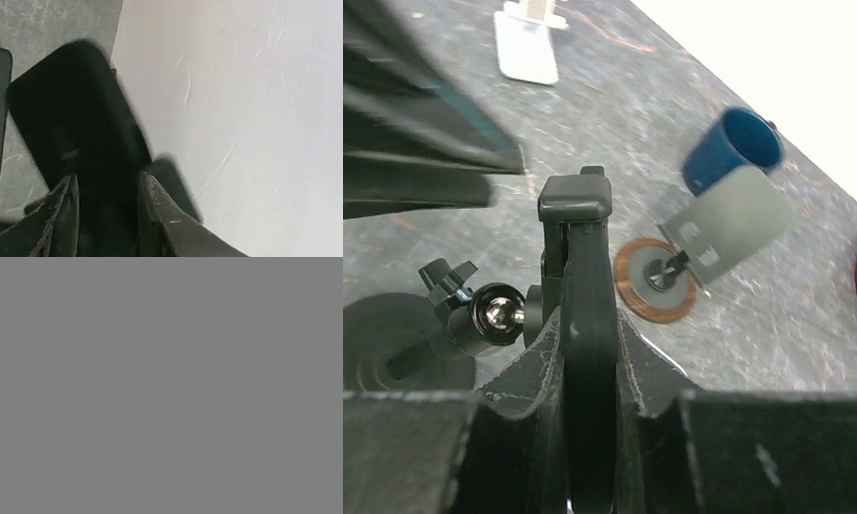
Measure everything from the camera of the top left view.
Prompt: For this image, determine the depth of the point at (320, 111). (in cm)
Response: 85.0cm.

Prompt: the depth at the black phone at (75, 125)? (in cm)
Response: 17.8cm.

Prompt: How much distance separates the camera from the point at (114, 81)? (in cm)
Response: 17.3cm.

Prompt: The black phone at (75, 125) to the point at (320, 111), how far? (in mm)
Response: 746mm.

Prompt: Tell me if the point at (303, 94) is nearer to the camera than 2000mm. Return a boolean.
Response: True

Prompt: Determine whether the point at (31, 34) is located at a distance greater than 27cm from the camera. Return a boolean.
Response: True

